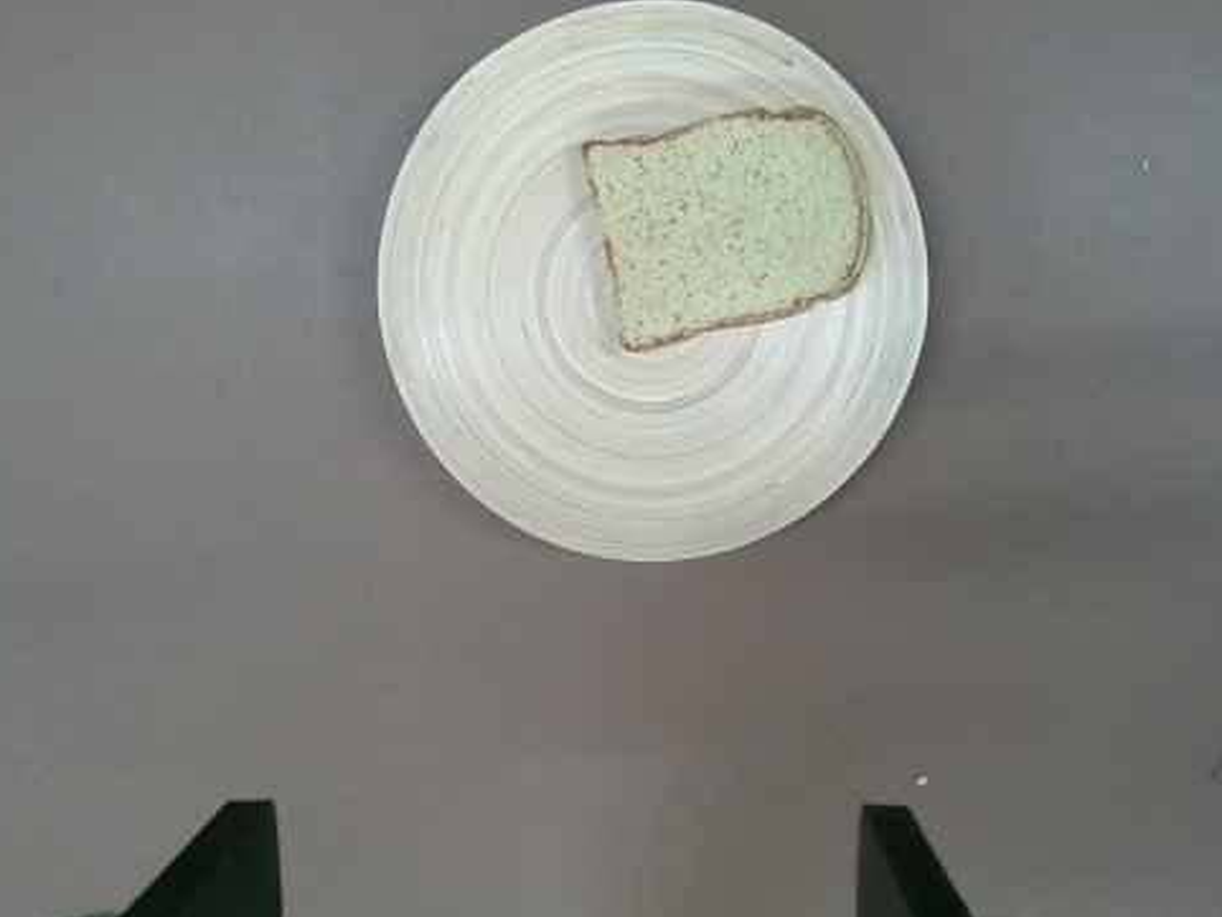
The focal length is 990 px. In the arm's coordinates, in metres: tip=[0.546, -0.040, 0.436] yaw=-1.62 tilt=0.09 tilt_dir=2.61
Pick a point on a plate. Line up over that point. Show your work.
Plate: at (677, 453)
Spot straight below the gripper: (644, 474)
Error right in the image ≈ 0.018 m
Error up in the image ≈ 0.012 m
Image right, in the arm's axes = (cos(yaw), sin(yaw)) = (cos(-1.62), sin(-1.62)) = (-0.049, -0.999)
Image up, in the arm's axes = (-sin(yaw), cos(yaw)) = (0.999, -0.049)
Move = error right × image right + error up × image up = 0.018 × (-0.049, -0.999) + 0.012 × (0.999, -0.049) = (0.011, -0.019) m
New position = tip + move = (0.546, -0.040) + (0.011, -0.019) = (0.557, -0.059) m
Distance to move = √(0.011² + (-0.019)²) = 0.022 m
Lined up before moving (within 0.02 m)? 0.022 ≥ 0.02, so no
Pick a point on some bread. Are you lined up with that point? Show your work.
Bread: at (732, 214)
Spot straight below the gripper: (644, 474)
Error right in the image ≈ 0.051 m
Error up in the image ≈ 0.145 m
Image right, in the arm's axes = (cos(yaw), sin(yaw)) = (cos(-1.62), sin(-1.62)) = (-0.049, -0.999)
Image up, in the arm's axes = (-sin(yaw), cos(yaw)) = (0.999, -0.049)
Move = error right × image right + error up × image up = 0.051 × (-0.049, -0.999) + 0.145 × (0.999, -0.049) = (0.142, -0.058) m
New position = tip + move = (0.546, -0.040) + (0.142, -0.058) = (0.688, -0.098) m
Distance to move = √(0.142² + (-0.058)²) = 0.153 m
Lined up (within 0.02 m)? 0.153 ≥ 0.02, so no
